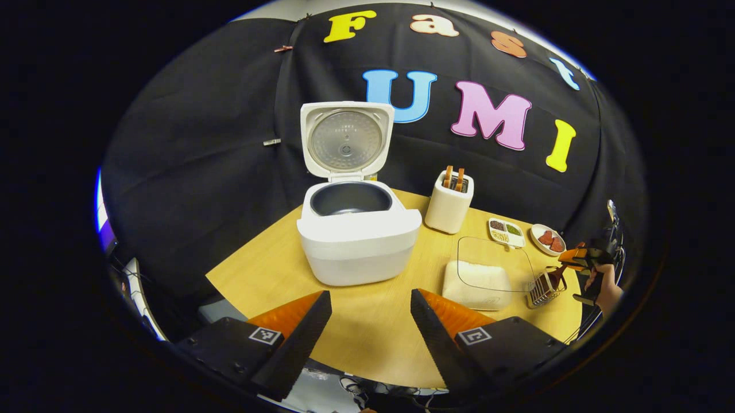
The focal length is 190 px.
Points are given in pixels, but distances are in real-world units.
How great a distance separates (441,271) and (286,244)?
44.5 centimetres

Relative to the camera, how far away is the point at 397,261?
13.74 inches

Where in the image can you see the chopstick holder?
(544, 288)

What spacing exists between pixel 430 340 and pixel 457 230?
53.9 cm

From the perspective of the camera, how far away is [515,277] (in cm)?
37.9

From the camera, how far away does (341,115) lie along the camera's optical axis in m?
0.400

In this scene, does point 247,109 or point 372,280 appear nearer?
point 372,280

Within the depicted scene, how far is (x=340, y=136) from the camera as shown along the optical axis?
1.473 ft

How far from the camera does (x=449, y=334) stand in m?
0.073

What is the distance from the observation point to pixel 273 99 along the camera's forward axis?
0.712 metres

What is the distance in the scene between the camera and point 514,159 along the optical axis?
575 millimetres

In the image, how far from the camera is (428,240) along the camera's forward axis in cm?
54.3

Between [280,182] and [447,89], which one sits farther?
[280,182]

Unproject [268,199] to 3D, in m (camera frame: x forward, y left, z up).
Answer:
(0.943, 0.586, 0.076)

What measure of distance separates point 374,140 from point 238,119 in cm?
70.5

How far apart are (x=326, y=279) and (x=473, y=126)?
791mm

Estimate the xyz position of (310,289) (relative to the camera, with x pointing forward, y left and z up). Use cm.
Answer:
(37.1, 13.7, -20.6)

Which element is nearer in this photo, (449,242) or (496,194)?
(449,242)
